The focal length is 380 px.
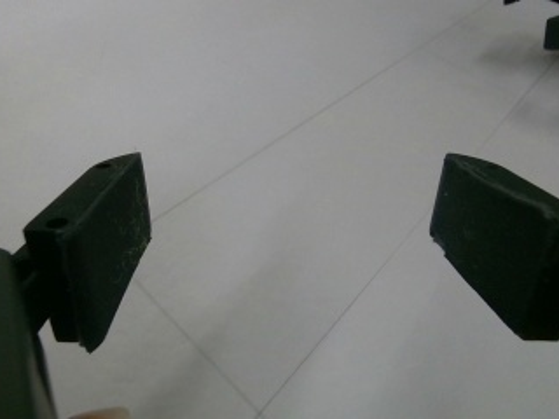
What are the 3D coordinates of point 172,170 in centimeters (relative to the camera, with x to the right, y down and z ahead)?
(-5.7, -2.1, 19.8)

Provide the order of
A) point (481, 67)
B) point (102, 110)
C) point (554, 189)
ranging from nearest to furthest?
point (102, 110) < point (554, 189) < point (481, 67)

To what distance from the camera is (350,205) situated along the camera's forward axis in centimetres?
20.4

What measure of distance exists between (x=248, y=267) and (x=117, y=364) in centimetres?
6.4

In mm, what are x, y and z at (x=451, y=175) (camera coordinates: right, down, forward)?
(45, -9, 100)

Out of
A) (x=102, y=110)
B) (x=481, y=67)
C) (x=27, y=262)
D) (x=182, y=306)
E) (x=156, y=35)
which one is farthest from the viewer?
(x=481, y=67)

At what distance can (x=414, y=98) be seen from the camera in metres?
0.282

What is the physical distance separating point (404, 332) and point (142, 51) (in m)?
0.242

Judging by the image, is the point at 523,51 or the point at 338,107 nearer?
the point at 338,107

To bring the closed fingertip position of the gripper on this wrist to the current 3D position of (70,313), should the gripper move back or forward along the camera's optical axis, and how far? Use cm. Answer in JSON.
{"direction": "back", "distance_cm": 3.5}

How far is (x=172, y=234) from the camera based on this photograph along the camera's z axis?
0.174 meters

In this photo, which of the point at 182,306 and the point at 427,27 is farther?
the point at 427,27

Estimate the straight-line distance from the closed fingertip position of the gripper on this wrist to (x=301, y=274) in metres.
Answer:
0.074

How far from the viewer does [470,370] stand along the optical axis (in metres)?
0.158

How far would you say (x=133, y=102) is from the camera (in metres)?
0.227

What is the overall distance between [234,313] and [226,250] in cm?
3.1

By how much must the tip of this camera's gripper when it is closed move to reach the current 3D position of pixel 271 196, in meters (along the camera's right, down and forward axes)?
(-0.005, -0.002, 0.091)

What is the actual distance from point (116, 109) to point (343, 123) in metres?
0.141

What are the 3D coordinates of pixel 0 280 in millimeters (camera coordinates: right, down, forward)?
(-47, 12, 61)

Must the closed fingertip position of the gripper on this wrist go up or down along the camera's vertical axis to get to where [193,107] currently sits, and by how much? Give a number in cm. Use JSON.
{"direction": "up", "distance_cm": 5.9}

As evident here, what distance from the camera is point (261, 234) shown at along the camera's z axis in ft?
0.599

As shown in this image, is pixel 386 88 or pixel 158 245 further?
pixel 386 88

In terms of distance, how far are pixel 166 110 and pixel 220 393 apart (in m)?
0.162

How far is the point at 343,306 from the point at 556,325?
9.4 centimetres

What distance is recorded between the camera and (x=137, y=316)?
0.148 metres

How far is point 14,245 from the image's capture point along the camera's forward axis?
0.513ft

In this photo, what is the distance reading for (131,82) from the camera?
9.36 inches
